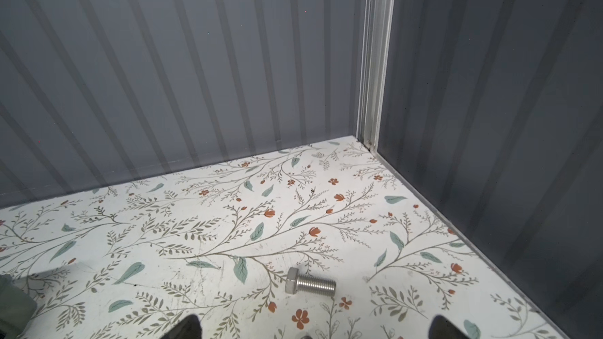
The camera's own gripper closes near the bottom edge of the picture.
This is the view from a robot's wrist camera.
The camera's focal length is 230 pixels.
Q: Is the silver screw at x=298, y=282 leftward or rightward of the gripper?
A: Left
Q: Along the approach direction, how far is the silver screw at x=298, y=282 past the fingertips?
A: 11.0 cm
